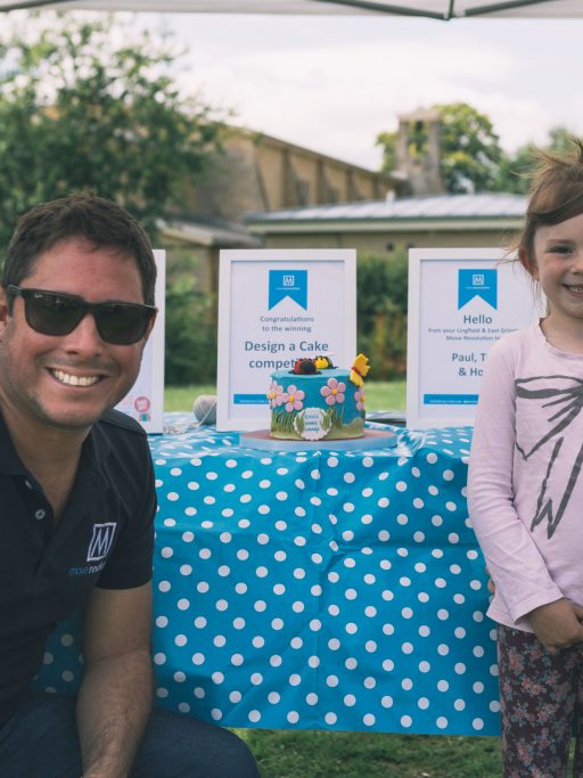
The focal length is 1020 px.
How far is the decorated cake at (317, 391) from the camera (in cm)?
247.9
